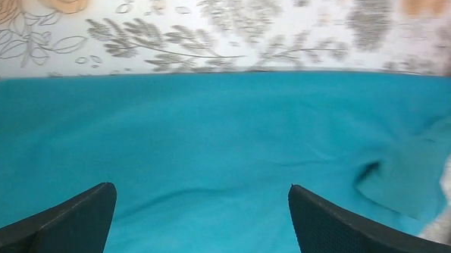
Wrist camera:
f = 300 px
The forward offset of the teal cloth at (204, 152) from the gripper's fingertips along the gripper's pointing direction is 0.075 metres.
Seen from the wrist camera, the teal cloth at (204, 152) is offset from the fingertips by 0.002 metres to the right.
